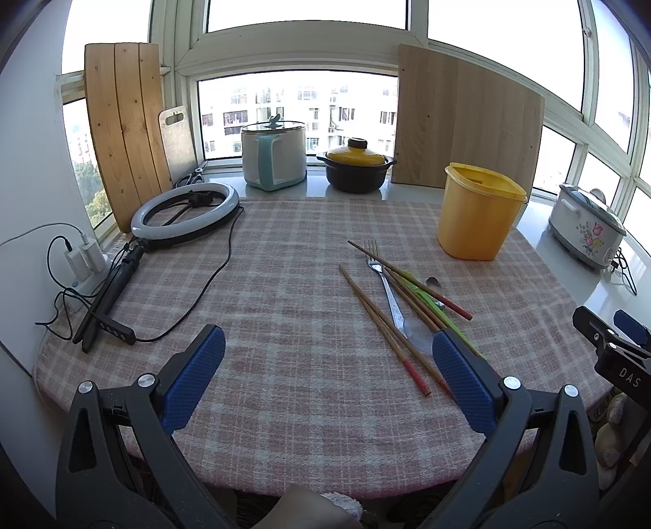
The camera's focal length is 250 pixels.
> Quick sanity check: pixel (446,335) more than 20 centimetres out from the camera? Format: JSON
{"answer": false}
> Is pixel (195,278) in excess of 80 centimetres from the lens? Format: JSON
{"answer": false}
> How far is pixel (319,102) from where the picture was taken (centimetres)? Format: JSON
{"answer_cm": 65.7}
> How far back from the lens is pixel (419,109) (centimetres)? Format: JSON
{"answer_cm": 56.0}
> From where this photo was taken, how far away is pixel (235,275) (centimetres)? Format: JSON
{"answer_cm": 34.9}
